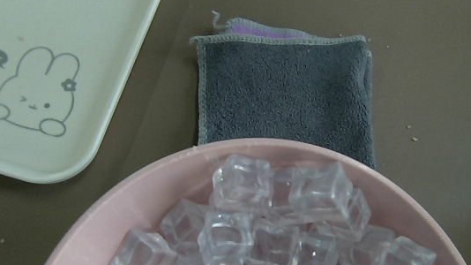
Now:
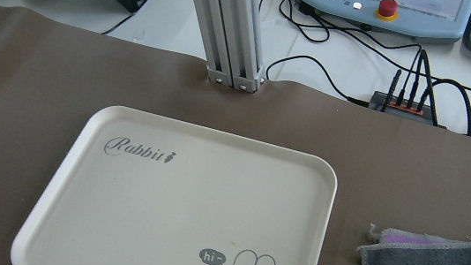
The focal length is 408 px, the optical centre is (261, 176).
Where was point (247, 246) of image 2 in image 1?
[40, 42]
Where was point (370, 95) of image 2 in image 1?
out of view
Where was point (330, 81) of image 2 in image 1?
out of view
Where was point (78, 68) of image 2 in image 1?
out of view
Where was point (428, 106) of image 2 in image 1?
out of view
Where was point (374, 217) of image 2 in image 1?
[223, 8]
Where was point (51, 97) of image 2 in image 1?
out of view
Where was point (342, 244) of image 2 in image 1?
[176, 41]
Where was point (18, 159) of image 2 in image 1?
out of view
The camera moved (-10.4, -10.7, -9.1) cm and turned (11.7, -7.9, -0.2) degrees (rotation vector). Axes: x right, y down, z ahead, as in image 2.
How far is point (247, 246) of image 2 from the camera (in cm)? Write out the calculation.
In image 1: (40, 42)
Lens distortion: small
With the camera's turn undone = (40, 42) rotated by (-11.7, 7.9, 0.2) degrees = (116, 134)
Disparity in x = 116 - 247 = -131 px
Pixels from centre = 116 - 261 = -145 px
Depth = (focal length * move right - pixels from centre * move ahead) / disparity = (408 * (-10.4) - (-145) * (-9.1)) / (-131) = (-4243.2 - 1319.5) / (-131) = -5562.7 / (-131) = 42.5 cm
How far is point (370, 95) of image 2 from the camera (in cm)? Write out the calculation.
In image 1: out of view, so can't triangulate
Depth ≈ 63.7 cm
